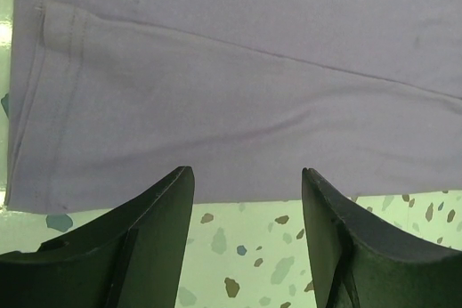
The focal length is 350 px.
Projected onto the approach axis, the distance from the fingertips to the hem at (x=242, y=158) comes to eight centimetres.
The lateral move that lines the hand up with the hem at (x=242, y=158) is one centimetre left.
